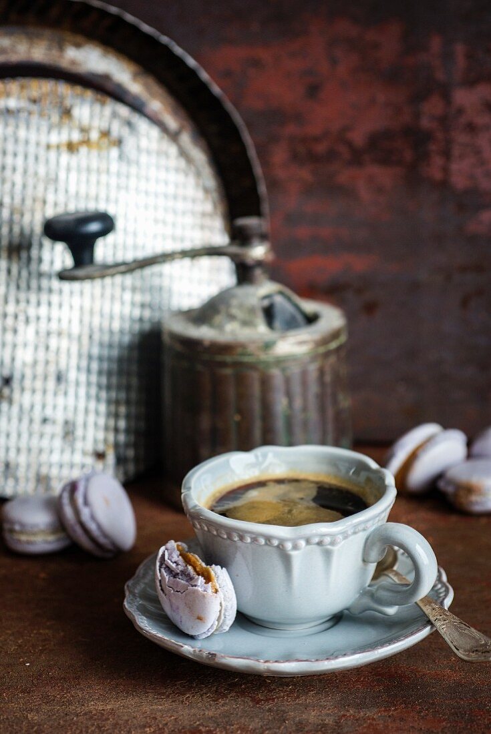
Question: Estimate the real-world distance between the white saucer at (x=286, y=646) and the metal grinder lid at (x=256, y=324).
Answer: About 0.232 m

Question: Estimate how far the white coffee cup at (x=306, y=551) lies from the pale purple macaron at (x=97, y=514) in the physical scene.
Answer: About 0.162 m

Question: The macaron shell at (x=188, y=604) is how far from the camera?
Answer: About 0.534 m

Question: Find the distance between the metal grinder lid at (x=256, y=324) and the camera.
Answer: About 0.724 m

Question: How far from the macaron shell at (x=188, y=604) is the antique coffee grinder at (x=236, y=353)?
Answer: About 0.206 m

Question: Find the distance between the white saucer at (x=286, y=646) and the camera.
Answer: About 0.543 m

